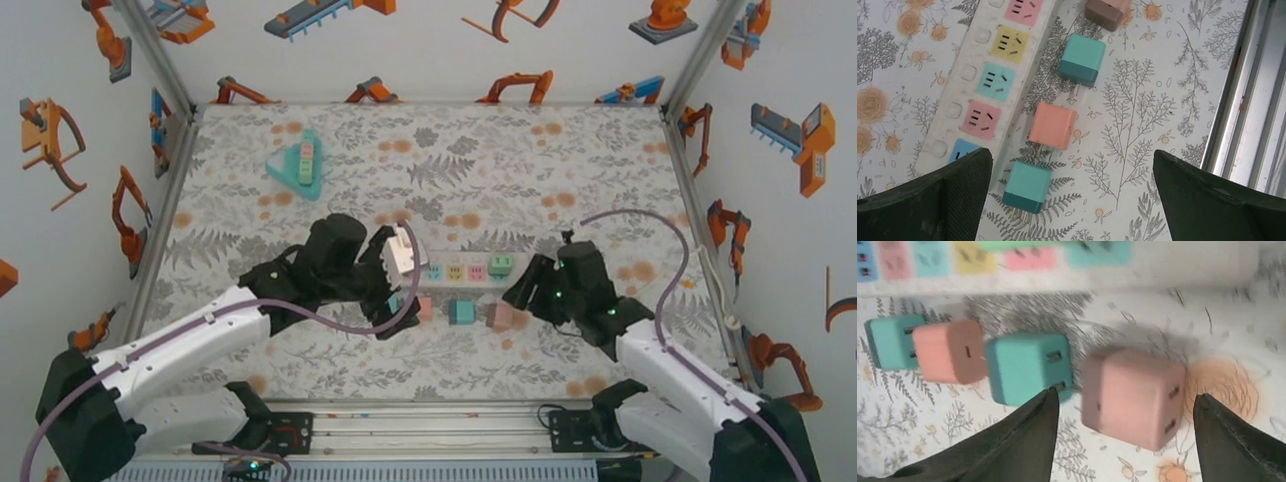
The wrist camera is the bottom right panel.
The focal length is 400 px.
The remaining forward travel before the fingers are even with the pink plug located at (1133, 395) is 0.020 m.
